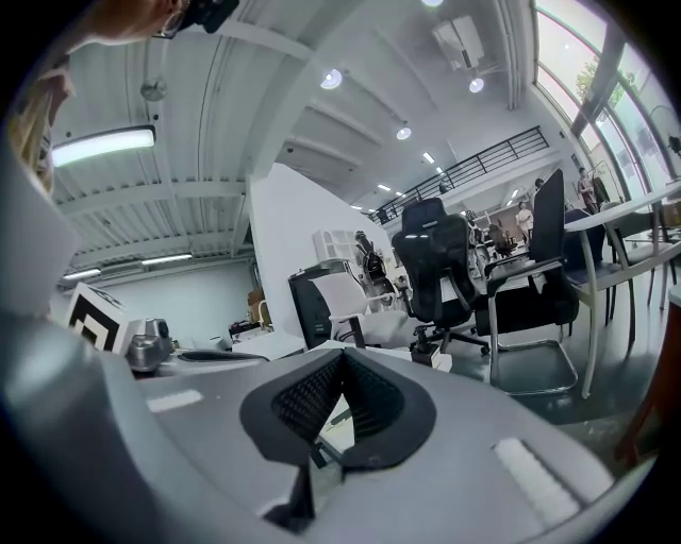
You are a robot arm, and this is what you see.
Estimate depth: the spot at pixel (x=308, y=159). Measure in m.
Somewhere near 5.313 meters.

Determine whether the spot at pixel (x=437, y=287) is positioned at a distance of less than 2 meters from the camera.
Yep.

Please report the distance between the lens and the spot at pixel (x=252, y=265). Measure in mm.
I'd say 3294 millimeters.

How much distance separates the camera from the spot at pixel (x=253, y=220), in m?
I'd estimate 1.602 meters.

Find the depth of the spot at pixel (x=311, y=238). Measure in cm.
I'd estimate 312.2 centimeters.

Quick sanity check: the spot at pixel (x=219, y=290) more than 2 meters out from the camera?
Yep.

